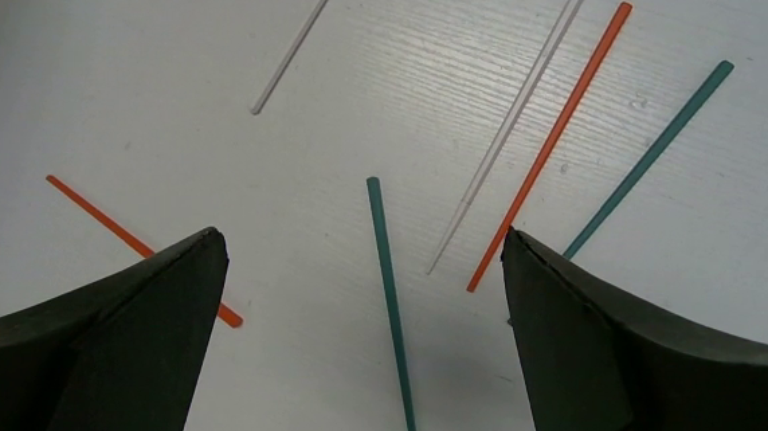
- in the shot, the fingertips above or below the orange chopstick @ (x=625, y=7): below
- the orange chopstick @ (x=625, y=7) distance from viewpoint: 296 millimetres
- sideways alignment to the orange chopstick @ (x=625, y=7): right: 141 millimetres
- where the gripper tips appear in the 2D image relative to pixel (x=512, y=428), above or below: above
